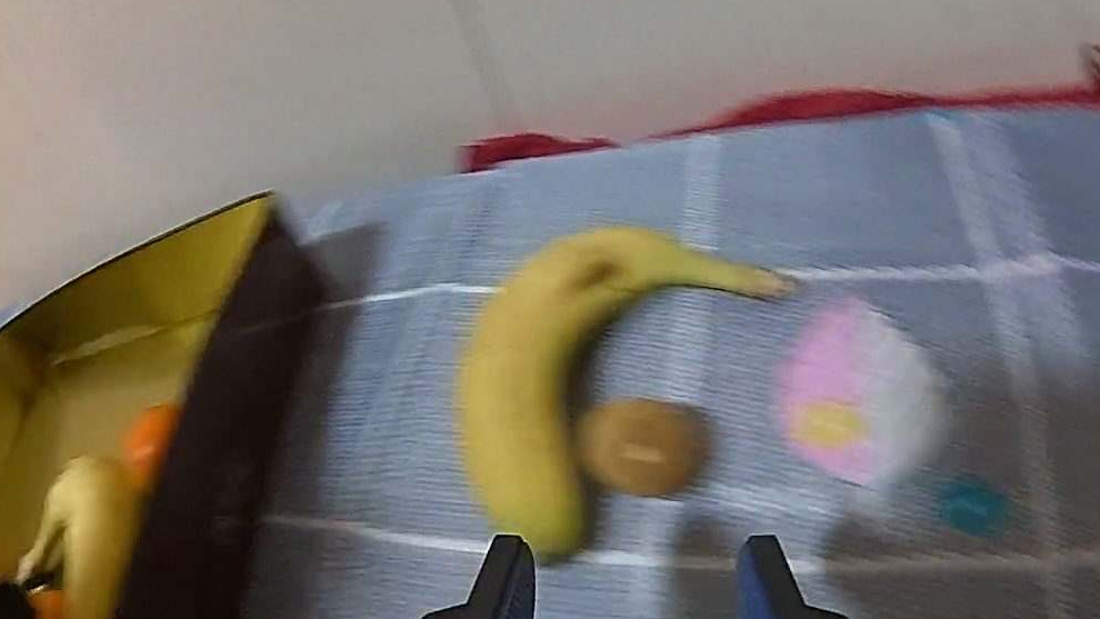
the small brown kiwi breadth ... 1.4 in
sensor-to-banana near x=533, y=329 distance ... 8.1 in
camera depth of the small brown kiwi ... 6.9 in
